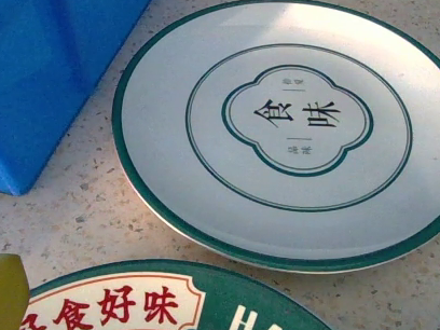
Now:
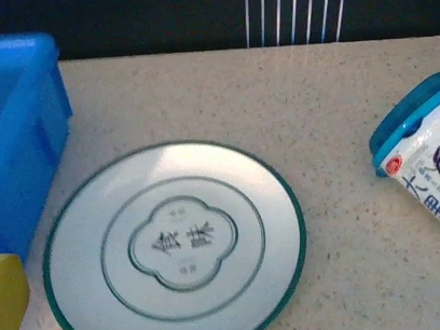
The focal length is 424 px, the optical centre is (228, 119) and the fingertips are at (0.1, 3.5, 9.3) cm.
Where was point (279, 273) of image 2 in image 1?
[431, 186]
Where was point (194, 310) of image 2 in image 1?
[300, 199]
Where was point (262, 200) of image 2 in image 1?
[412, 93]
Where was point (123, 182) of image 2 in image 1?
[228, 32]
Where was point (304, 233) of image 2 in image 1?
out of view
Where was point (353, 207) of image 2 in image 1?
out of view
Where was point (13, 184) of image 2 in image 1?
out of view
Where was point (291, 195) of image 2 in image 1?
out of view
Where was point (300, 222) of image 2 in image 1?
out of view
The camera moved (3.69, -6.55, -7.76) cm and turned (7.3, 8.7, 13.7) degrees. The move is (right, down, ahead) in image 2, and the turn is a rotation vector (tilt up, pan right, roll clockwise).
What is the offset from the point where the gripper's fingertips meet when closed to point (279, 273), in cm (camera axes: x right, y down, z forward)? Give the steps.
Same point in image 1: (431, 186)
Lens distortion: small
With the camera's turn undone = (431, 186) rotated by (-7.3, -8.7, -13.7) degrees = (376, 195)
Parallax in x = 376 - 279 = 97 px
Pixels from centre = 376 - 228 = 148 px
Depth = (focal length × move right - pixels from centre × move ahead) / parallax = (424 × 3.69 - 148 × (-7.76)) / 97 = (1564.56 - (-1148.48)) / 97 = 2713.04 / 97 = 28.0 cm
Right of the camera = (x - centre x) × depth / focal length = (279 - 228) × 28.0 / 424 = 3.4 cm
Down from the camera = (y - centre y) × depth / focal length = (273 - 119) × 28.0 / 424 = 10.2 cm
Offset = (right, down, depth) - fingertips = (3.4, 10.2, 28.0) - (0.1, 3.5, 9.3) = (3.3, 6.7, 18.7) cm
Would closing now pinch that exact spot? no
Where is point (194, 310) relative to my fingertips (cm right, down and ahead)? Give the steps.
Same point in image 1: (300, 199)
Lens distortion: small
With the camera's turn undone = (300, 199) rotated by (-7.3, -8.7, -13.7) degrees = (260, 242)
Parallax in y = 242 - 310 = -68 px
Pixels from centre = 242 - 119 = 123 px
Depth = (focal length × move down - pixels from centre × move ahead) / parallax = (424 × (-6.55) - 123 × (-7.76)) / (-68) = (-2777.2 - (-954.48)) / (-68) = -1822.72 / (-68) = 26.8 cm
Right of the camera = (x - centre x) × depth / focal length = (194 - 228) × 26.8 / 424 = -2.1 cm
Down from the camera = (y - centre y) × depth / focal length = (310 - 119) × 26.8 / 424 = 12.1 cm
Offset = (right, down, depth) - fingertips = (-2.1, 12.1, 26.8) - (0.1, 3.5, 9.3) = (-2.2, 8.6, 17.5) cm
Would closing now pinch that exact spot? no
